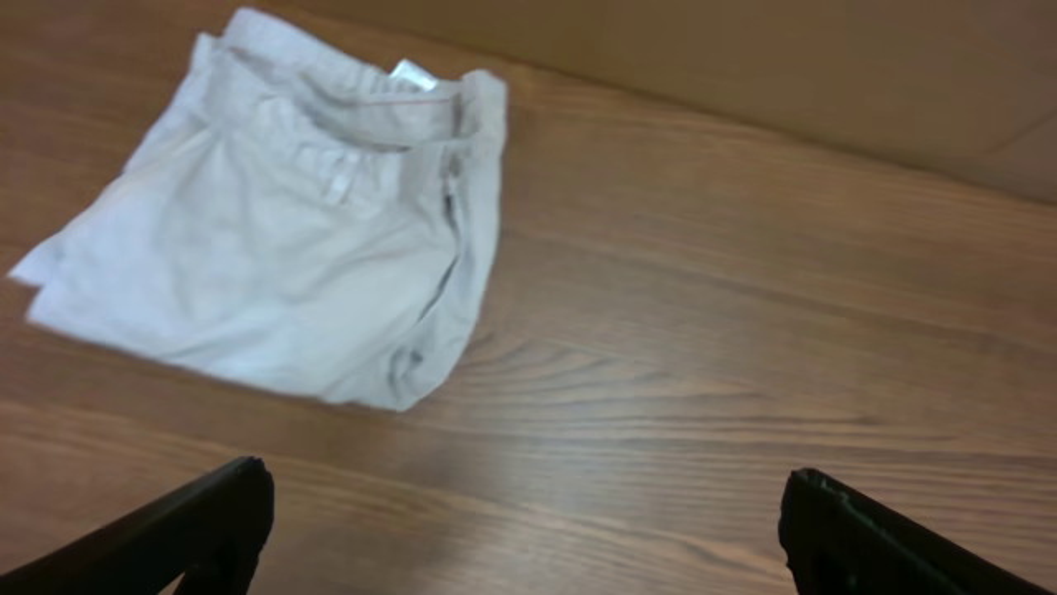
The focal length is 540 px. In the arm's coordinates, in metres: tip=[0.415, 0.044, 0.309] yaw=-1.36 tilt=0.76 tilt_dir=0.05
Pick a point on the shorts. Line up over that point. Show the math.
Shorts: pixel (273, 263)
Where the gripper would land: (464, 467)
Error right in the picture ≈ -0.138 m
Error up in the picture ≈ 0.134 m
Picture right, in the arm's axes = (cos(yaw), sin(yaw)) = (cos(-1.36), sin(-1.36)) = (0.209, -0.978)
Picture up, in the arm's axes = (-sin(yaw), cos(yaw)) = (0.978, 0.209)
Move = error right × picture right + error up × picture up = -0.138 × (0.209, -0.978) + 0.134 × (0.978, 0.209) = (0.102, 0.163) m
Goal = tip + move = (0.415, 0.044) + (0.102, 0.163) = (0.517, 0.207) m
Distance to move = √(0.102² + 0.163²) = 0.192 m
Lined up before moving (within 0.02 m)? 0.192 ≥ 0.02, so no
